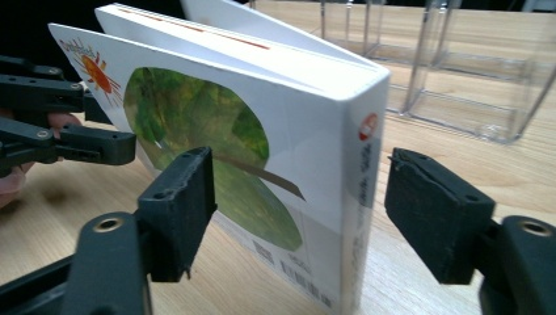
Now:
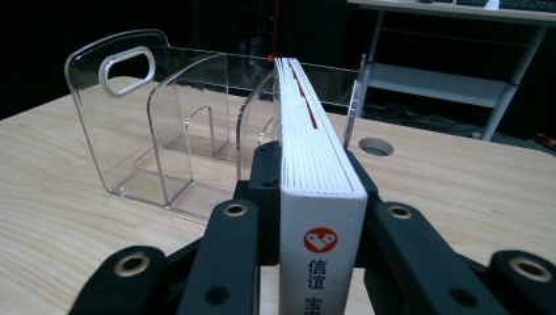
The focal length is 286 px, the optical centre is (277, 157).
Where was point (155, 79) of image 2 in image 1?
out of view
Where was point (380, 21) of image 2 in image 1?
out of view
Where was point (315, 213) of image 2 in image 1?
moved
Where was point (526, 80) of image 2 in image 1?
out of view
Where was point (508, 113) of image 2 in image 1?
out of view
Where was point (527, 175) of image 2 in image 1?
out of view
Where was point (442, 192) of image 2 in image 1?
out of view
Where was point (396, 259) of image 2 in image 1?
on the gripper
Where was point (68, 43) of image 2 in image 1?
out of view
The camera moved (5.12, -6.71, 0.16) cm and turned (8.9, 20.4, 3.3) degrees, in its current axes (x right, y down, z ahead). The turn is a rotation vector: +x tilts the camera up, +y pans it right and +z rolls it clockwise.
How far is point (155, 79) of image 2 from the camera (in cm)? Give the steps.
In image 1: out of view, so can't triangulate
Depth ≈ 34.0 cm
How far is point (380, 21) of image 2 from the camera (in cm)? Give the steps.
In image 1: out of view, so can't triangulate
Depth ≈ 151.5 cm
